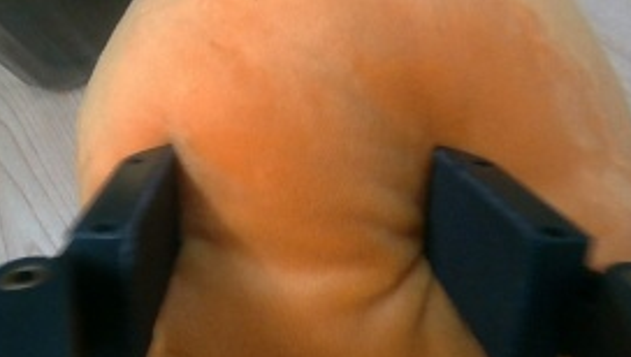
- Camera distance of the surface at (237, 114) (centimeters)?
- Around 8.7cm
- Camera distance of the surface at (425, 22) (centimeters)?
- Around 9.4cm
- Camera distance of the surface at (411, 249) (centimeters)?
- Around 9.5cm
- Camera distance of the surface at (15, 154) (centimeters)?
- Around 19.8cm
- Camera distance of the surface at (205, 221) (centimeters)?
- Around 9.0cm
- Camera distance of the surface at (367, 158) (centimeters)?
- Around 9.1cm
